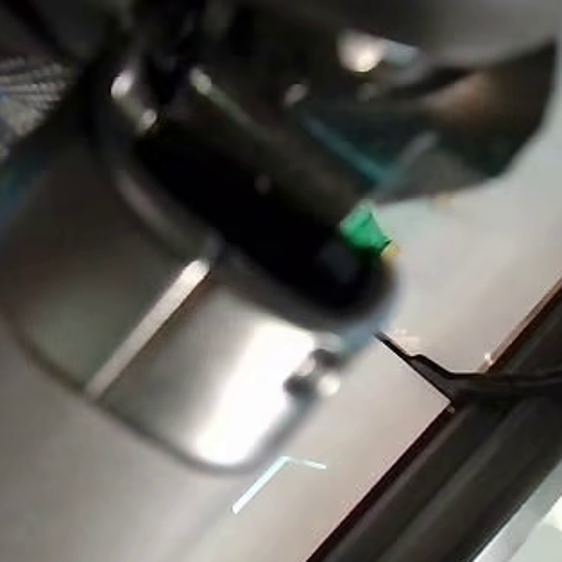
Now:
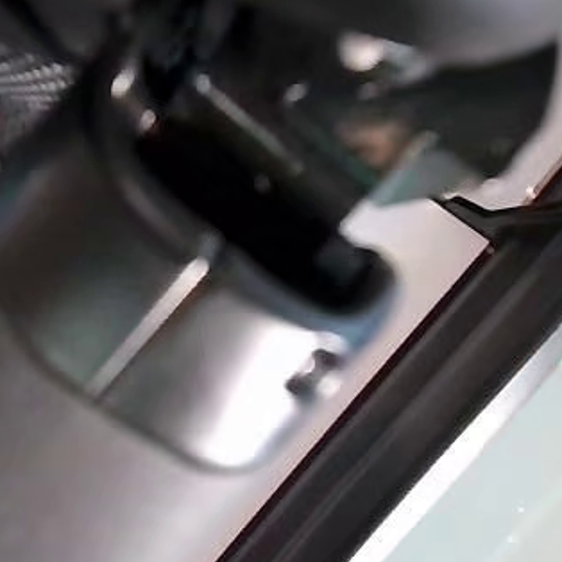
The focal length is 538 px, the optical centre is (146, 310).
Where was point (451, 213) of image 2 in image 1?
[413, 368]
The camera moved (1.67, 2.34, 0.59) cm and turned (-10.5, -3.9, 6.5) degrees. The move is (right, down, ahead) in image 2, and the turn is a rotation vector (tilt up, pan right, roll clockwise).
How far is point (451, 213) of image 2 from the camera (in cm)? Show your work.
Match in image 1: (413, 368)
Lens distortion: small
Corrected for the turn = (413, 368) rotated by (10.5, 3.9, -6.5) degrees = (460, 236)
Shift in y = 236 - 213 = 23 px
Pixels from centre = 236 - 310 = -74 px
Depth = (focal length · move down - pixels from centre · move ahead) / shift = (538 · 2.34 - (-74) · 0.59) / 23 = (1258.92 - (-43.66)) / 23 = 1302.58 / 23 = 56.6 cm
